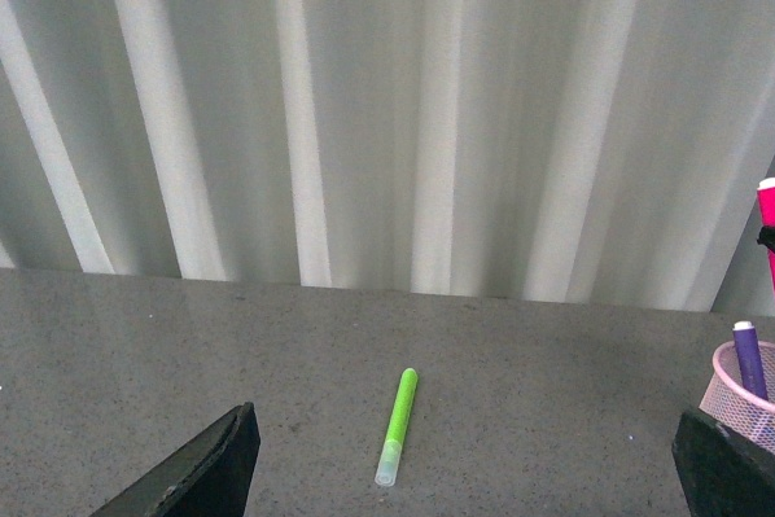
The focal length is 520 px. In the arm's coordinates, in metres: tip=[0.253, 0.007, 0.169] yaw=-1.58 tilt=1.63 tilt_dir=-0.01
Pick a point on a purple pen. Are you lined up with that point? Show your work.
Purple pen: at (747, 346)
Going straight down, the gripper lands: below the picture
Error right in the picture ≈ 0.255 m
Error up in the picture ≈ 0.265 m
Picture right, in the arm's axes = (cos(yaw), sin(yaw)) = (cos(-1.58), sin(-1.58)) = (-0.009, -1.000)
Picture up, in the arm's axes = (-sin(yaw), cos(yaw)) = (1.000, -0.009)
Move = error right × picture right + error up × picture up = 0.255 × (-0.009, -1.000) + 0.265 × (1.000, -0.009) = (0.263, -0.257) m
Target = tip + move = (0.253, 0.007) + (0.263, -0.257) = (0.516, -0.250) m
Distance to move = √(0.263² + (-0.257)²) = 0.368 m
Lined up (within 0.02 m)? 0.368 ≥ 0.02, so no
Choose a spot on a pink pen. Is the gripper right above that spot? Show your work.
Pink pen: at (770, 191)
Going straight down, the gripper lands: below the picture
Error right in the picture ≈ 0.213 m
Error up in the picture ≈ 0.238 m
Picture right, in the arm's axes = (cos(yaw), sin(yaw)) = (cos(-1.58), sin(-1.58)) = (-0.009, -1.000)
Picture up, in the arm's axes = (-sin(yaw), cos(yaw)) = (1.000, -0.009)
Move = error right × picture right + error up × picture up = 0.213 × (-0.009, -1.000) + 0.238 × (1.000, -0.009) = (0.236, -0.215) m
Target = tip + move = (0.253, 0.007) + (0.236, -0.215) = (0.489, -0.208) m
Distance to move = √(0.236² + (-0.215)²) = 0.319 m
Lined up (within 0.02 m)? 0.319 ≥ 0.02, so no
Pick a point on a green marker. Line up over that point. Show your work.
Green marker: at (393, 446)
Going straight down, the gripper lands: below the picture
Error right in the picture ≈ -0.019 m
Error up in the picture ≈ 0.249 m
Picture right, in the arm's axes = (cos(yaw), sin(yaw)) = (cos(-1.58), sin(-1.58)) = (-0.009, -1.000)
Picture up, in the arm's axes = (-sin(yaw), cos(yaw)) = (1.000, -0.009)
Move = error right × picture right + error up × picture up = -0.019 × (-0.009, -1.000) + 0.249 × (1.000, -0.009) = (0.249, 0.017) m
Target = tip + move = (0.253, 0.007) + (0.249, 0.017) = (0.502, 0.024) m
Distance to move = √(0.249² + 0.017²) = 0.250 m
Lined up already (within 0.02 m)? 0.250 ≥ 0.02, so no
